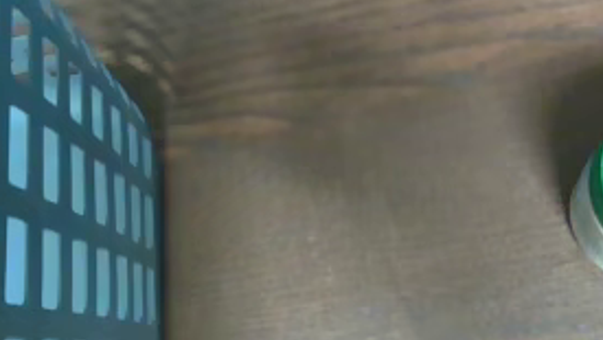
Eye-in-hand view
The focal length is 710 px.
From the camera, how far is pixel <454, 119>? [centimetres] 38.5 cm.
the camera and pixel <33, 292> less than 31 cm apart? Yes.
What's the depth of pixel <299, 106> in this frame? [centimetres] 40.4 cm.
